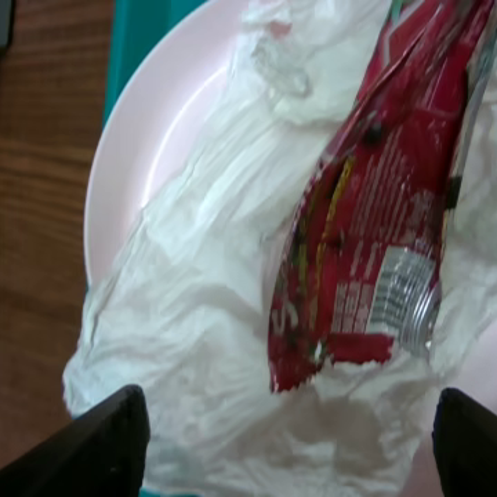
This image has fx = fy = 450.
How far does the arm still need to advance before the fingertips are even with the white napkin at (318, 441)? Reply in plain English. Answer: Roughly 4.4 centimeters.
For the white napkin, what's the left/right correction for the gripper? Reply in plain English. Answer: Should be 1.0 centimeters to the right.
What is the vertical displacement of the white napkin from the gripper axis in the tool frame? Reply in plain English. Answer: 5.8 centimeters down in the tool frame.
